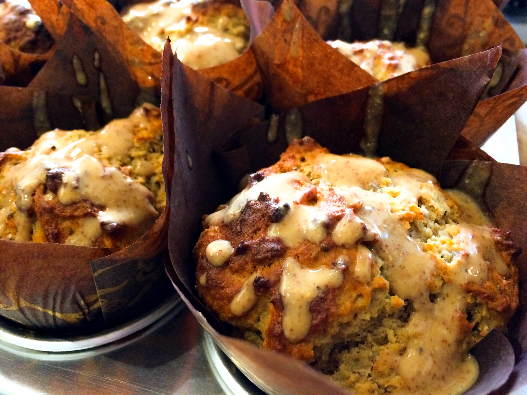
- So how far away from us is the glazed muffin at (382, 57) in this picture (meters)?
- 0.288 meters.
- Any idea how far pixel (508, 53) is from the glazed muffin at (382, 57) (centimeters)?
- 5.4 centimeters.
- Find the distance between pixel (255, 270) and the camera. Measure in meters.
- 0.204 meters.
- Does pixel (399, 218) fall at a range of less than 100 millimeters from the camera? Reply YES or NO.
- NO.
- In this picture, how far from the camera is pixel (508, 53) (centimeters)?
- 27.6 centimeters.
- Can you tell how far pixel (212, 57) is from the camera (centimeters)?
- 28.6 centimeters.
